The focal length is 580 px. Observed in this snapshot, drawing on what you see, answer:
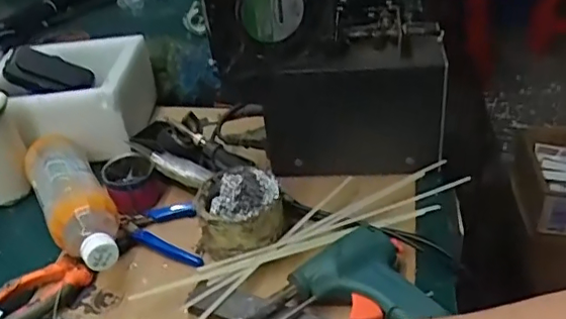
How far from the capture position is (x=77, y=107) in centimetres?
65.2

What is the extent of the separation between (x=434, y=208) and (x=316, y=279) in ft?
0.471

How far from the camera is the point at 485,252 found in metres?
1.230

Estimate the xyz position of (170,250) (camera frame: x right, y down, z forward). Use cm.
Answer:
(-11.0, 8.9, 56.1)

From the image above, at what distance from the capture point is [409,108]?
1.860 ft

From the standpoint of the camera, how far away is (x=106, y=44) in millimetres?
742

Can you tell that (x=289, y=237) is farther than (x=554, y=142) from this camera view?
No

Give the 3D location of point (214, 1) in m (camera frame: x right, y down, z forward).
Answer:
(-0.060, -0.140, 0.509)

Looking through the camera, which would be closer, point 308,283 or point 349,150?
point 308,283

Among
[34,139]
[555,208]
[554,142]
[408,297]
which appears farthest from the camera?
[554,142]

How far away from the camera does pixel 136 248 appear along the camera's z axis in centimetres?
58.0

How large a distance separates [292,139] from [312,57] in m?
0.096

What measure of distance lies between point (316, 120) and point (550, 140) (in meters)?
0.913

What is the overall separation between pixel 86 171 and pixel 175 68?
0.253 m

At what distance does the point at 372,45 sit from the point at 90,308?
36.4 cm

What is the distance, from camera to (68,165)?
59.8cm

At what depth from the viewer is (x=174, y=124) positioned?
2.108ft

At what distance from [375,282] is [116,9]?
873 mm

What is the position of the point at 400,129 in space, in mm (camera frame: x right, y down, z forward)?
(119, -30, 583)

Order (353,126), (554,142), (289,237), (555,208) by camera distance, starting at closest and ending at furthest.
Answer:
(289,237) < (353,126) < (555,208) < (554,142)

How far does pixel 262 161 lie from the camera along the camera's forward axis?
0.640 metres

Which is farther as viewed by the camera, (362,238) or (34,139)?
(34,139)

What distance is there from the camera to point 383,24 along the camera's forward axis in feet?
1.861
